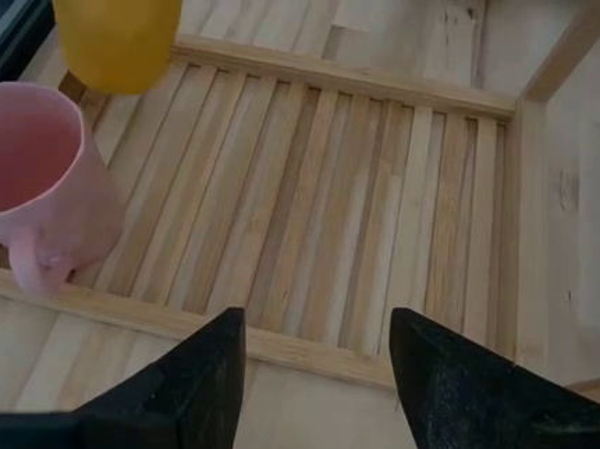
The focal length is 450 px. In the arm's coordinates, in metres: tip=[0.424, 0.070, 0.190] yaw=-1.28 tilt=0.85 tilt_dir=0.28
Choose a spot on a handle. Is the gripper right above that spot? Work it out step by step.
Handle: pixel (38, 278)
Going straight down, the gripper lands at: (297, 434)
Gap right in the image ≈ -0.143 m
Gap up in the image ≈ 0.070 m
Image right, in the arm's axes = (cos(yaw), sin(yaw)) = (cos(-1.28), sin(-1.28)) = (0.287, -0.958)
Image up, in the arm's axes = (-sin(yaw), cos(yaw)) = (0.958, 0.287)
Move = gap right * image right + gap up * image up = -0.143 * (0.287, -0.958) + 0.070 * (0.958, 0.287) = (0.026, 0.157) m
Target = tip + move = (0.424, 0.070) + (0.026, 0.157) = (0.450, 0.227) m
Length of the move = sqrt(0.026^2 + 0.157^2) = 0.159 m
Lined up (within 0.02 m)? 0.159 >= 0.02, so no
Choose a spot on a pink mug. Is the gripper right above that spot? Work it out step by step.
Pink mug: pixel (10, 166)
Going straight down, the gripper lands at: (297, 434)
Gap right in the image ≈ -0.179 m
Gap up in the image ≈ 0.147 m
Image right, in the arm's axes = (cos(yaw), sin(yaw)) = (cos(-1.28), sin(-1.28)) = (0.287, -0.958)
Image up, in the arm's axes = (-sin(yaw), cos(yaw)) = (0.958, 0.287)
Move = gap right * image right + gap up * image up = -0.179 * (0.287, -0.958) + 0.147 * (0.958, 0.287) = (0.089, 0.214) m
Target = tip + move = (0.424, 0.070) + (0.089, 0.214) = (0.513, 0.284) m
Length of the move = sqrt(0.089^2 + 0.214^2) = 0.232 m
Lined up (within 0.02 m)? 0.232 >= 0.02, so no
